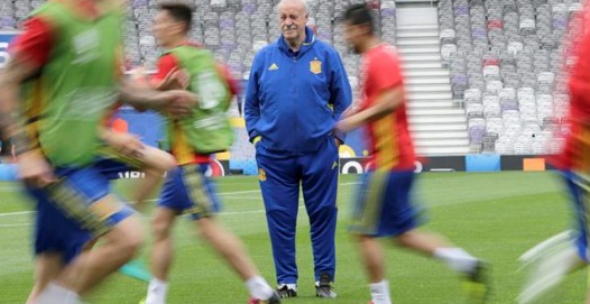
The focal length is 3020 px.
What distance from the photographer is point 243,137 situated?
79946 mm

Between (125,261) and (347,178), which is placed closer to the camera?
(125,261)

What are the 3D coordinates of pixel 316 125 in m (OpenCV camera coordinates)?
(0.16, -0.20, 22.48)

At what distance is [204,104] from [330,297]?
3182 millimetres

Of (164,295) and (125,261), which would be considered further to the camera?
(164,295)

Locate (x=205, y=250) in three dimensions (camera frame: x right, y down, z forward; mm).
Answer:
(-898, 994, 30361)

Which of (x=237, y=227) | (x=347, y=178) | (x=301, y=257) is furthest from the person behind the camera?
(x=347, y=178)

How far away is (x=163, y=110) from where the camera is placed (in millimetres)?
14597

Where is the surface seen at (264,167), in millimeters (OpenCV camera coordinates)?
(-234, 119, 22845)

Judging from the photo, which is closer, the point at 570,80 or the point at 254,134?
the point at 570,80

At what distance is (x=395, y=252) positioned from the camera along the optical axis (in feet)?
97.6

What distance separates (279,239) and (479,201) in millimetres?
25826

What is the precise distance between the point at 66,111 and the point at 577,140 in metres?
2.30

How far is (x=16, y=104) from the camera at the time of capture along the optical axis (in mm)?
13155

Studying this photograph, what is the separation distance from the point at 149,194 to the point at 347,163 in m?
55.6

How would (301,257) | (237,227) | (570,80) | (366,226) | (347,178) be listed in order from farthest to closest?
(347,178), (237,227), (301,257), (366,226), (570,80)

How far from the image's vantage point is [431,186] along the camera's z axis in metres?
58.8

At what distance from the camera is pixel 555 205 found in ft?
147

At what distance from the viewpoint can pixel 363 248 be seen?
61.6 feet

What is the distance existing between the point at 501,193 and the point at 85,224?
40.1 meters

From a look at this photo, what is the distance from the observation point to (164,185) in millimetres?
19519

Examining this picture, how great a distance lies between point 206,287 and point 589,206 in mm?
10943

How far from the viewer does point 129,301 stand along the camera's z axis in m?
21.6
